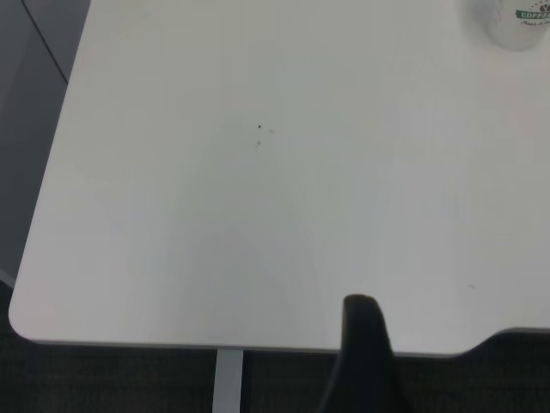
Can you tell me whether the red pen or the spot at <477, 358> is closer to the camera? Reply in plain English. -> I'd need a view that shows the red pen, and this one doesn't.
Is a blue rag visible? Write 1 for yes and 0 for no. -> 0
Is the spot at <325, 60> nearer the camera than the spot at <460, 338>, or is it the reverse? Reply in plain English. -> The spot at <460, 338> is closer to the camera.
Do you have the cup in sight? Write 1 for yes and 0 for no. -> 1
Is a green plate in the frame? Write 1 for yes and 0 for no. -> 0
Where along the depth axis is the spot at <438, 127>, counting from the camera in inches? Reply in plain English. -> Roughly 22.0 inches from the viewpoint.
